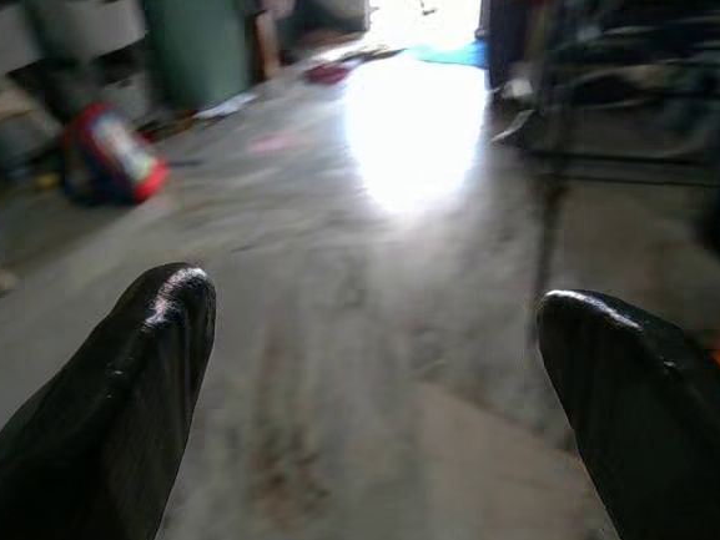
- estimated depth of pixel x=366, y=434: 34.6 inches
- Euclidean pixel x=422, y=352–pixel x=286, y=443: 12.4 inches
- 3D dist pixel x=131, y=414 to pixel x=235, y=501: 33.2 inches
- measured depth of pixel x=286, y=443: 34.3 inches
- range pixel x=439, y=509 to pixel x=366, y=434: 6.6 inches
